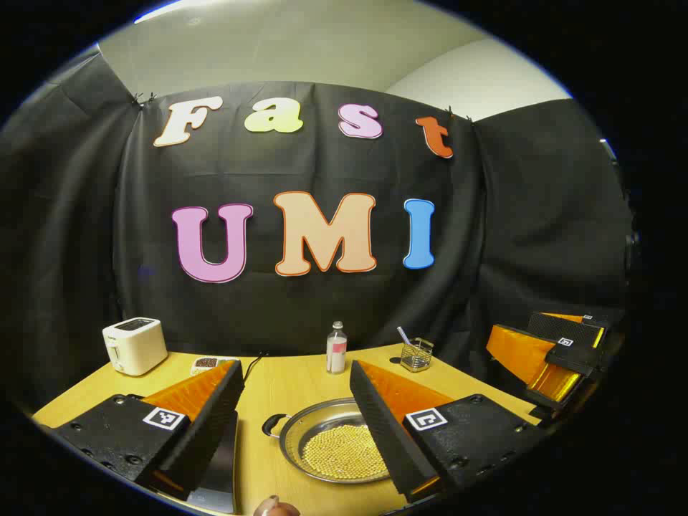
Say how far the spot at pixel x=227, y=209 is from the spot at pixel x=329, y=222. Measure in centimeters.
They're about 34.0 centimeters apart.

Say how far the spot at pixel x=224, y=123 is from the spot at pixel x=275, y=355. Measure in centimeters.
They're about 101.5 centimeters apart.

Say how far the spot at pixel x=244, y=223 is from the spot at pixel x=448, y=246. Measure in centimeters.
They're about 77.6 centimeters apart.

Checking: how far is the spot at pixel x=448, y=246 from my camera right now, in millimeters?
The depth is 871 millimeters.

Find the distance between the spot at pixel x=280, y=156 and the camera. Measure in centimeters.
The depth is 70.0 centimeters.

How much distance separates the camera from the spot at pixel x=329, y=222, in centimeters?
That's 74.3 centimeters.

